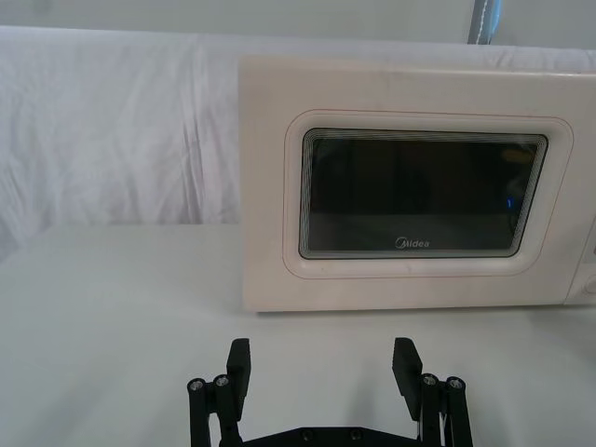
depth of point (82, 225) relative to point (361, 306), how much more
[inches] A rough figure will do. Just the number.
9
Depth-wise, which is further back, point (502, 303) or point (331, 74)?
point (502, 303)
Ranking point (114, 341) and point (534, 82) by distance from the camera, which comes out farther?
point (114, 341)
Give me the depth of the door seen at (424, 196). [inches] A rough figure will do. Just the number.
14
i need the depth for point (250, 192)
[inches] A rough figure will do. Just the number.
13
